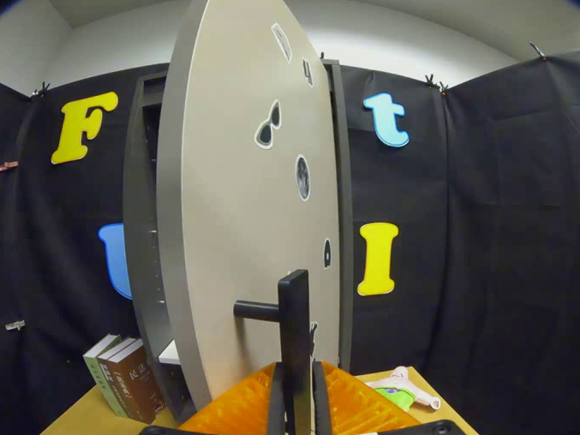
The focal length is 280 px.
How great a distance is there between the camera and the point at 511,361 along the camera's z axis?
2.252 feet

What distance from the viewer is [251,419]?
0.075 m

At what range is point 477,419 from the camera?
28.59 inches

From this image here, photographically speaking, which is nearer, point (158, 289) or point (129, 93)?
point (158, 289)

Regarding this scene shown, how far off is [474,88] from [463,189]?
1.795 feet

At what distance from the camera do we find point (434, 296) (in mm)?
1159

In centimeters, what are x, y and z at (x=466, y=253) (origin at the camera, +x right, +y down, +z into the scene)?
(78.4, 16.8, 106.5)

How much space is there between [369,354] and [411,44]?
1.870 m

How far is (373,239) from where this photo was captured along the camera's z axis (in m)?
1.123

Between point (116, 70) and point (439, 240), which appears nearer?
point (116, 70)

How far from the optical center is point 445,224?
3.813 feet

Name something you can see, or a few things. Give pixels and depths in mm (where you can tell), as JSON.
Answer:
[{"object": "dark cabinet", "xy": [145, 206], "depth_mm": 476}, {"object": "cabinet door", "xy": [241, 206]}]

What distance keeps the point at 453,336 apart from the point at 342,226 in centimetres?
112.0

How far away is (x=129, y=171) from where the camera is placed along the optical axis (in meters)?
0.423

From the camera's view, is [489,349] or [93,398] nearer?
[93,398]

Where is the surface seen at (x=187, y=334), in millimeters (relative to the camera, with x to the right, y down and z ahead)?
(-46, 57, 107)

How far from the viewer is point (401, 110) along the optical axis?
1.121 m

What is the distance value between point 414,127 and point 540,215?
0.708 meters
